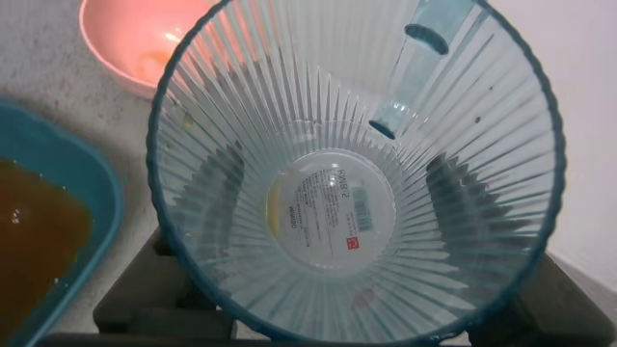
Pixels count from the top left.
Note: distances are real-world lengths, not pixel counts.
| direct distance the spot at pixel (128, 290)–the spot at pixel (162, 277) | 0.7 centimeters |
| nearest to cam (the spot at pixel (48, 20)|the spot at pixel (167, 299)) | the spot at pixel (167, 299) |
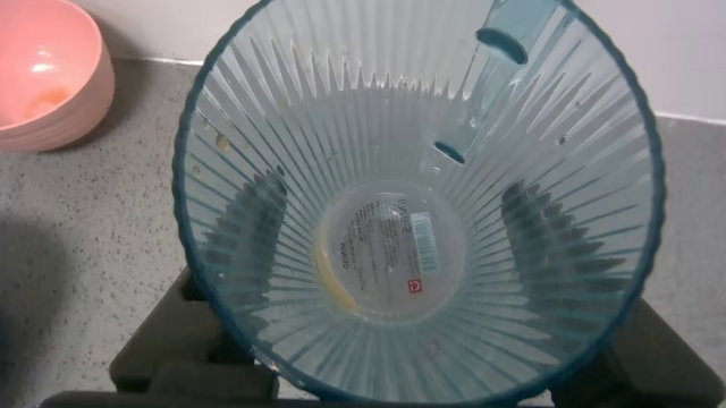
| direct distance the spot at pixel (150, 204)–the spot at pixel (76, 81) | 15.9 centimeters |
| nearest to cam (the spot at pixel (175, 255)|the spot at pixel (76, 81)) | the spot at pixel (175, 255) |
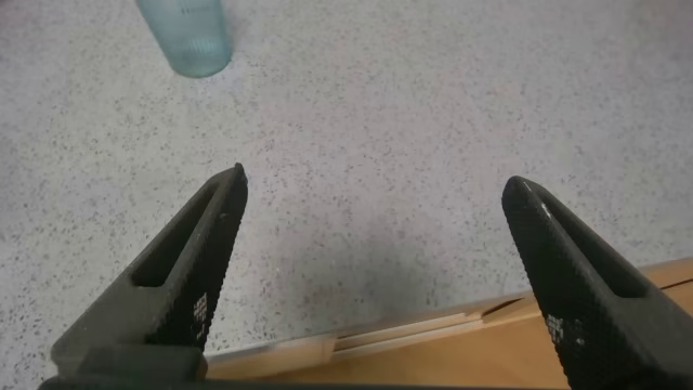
| direct distance the cup @ (186, 35)–the spot at pixel (446, 206) | 30.9 centimeters |
| nearest to cam (the spot at pixel (49, 34)|the cup @ (186, 35)) | the cup @ (186, 35) |
